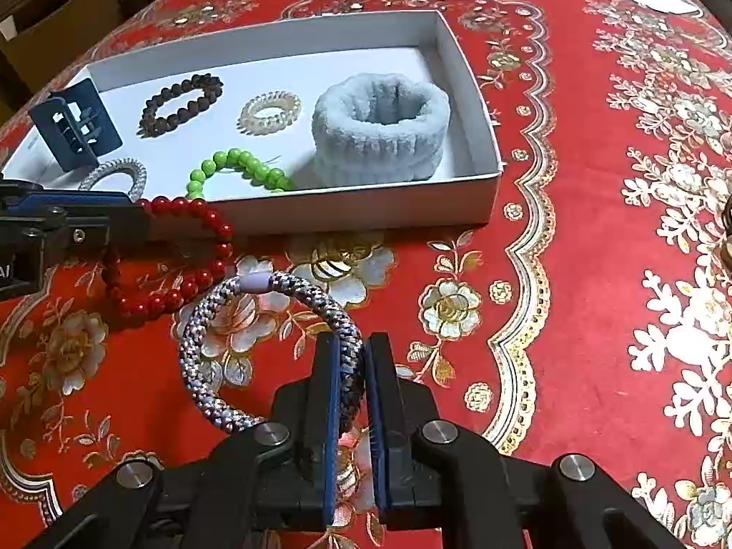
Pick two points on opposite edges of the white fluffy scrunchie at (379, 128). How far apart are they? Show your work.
Real size ≈ 6.7 cm
Opposite edges: (312, 132), (447, 124)
Size in pixels = √((447 - 312)² + (132 - 124)²) = 135 px
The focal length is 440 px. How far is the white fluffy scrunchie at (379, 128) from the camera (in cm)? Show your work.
Distance = focal length × real size / size in pixels = 440 × 6.7 / 135 = 21.8 cm
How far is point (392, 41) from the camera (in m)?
0.349
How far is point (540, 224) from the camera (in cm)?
21.6
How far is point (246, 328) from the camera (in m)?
0.198
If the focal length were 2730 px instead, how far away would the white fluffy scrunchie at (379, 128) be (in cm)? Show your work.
Distance = focal length × real size / size in pixels = 2730 × 6.7 / 135 = 135.5 cm
